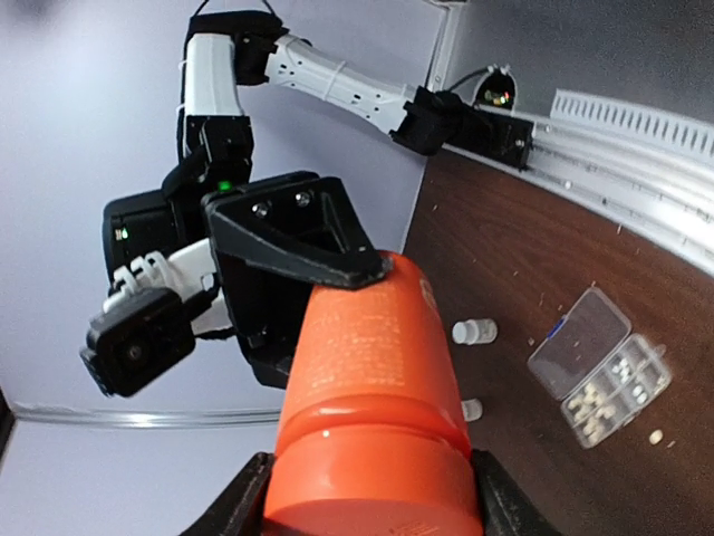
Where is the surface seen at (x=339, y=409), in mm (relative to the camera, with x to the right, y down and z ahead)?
(-6, 29, 79)

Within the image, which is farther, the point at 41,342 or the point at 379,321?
the point at 41,342

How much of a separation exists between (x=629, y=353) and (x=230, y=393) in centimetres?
85.2

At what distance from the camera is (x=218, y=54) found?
1.136 ft

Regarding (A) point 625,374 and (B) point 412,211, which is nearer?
(A) point 625,374

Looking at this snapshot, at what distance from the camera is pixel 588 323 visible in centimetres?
36.5

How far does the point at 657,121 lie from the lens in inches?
10.95

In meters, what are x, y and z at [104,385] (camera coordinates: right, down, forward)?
(-0.114, 0.046, 0.131)

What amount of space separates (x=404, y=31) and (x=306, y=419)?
0.732 m

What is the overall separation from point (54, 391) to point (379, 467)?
3.330 ft

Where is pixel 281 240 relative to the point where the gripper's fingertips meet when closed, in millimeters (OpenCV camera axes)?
(-33, -68, 46)

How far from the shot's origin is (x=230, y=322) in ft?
0.649

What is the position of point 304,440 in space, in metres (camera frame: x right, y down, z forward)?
(-0.014, 0.036, 0.078)

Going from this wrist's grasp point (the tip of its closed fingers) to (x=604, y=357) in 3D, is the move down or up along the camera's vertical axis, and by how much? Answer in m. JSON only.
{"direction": "down", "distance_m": 0.031}

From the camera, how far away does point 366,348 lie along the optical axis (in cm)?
9.5

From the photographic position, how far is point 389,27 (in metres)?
0.595

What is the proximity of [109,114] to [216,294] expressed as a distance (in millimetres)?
554

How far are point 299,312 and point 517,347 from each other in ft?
1.215

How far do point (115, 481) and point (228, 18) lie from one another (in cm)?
90.9

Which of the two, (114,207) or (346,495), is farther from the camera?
(114,207)

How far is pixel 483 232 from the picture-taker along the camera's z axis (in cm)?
54.2

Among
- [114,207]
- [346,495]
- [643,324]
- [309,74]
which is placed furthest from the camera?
[309,74]

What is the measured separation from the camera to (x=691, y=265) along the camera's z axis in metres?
0.260

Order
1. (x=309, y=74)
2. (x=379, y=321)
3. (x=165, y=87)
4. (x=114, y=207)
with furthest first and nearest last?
(x=165, y=87) → (x=309, y=74) → (x=114, y=207) → (x=379, y=321)

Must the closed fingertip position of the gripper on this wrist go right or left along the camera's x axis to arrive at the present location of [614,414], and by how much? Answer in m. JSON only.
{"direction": "right", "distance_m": 0.263}

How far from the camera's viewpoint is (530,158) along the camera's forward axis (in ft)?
1.480

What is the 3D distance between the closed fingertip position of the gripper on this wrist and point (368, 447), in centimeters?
2.9
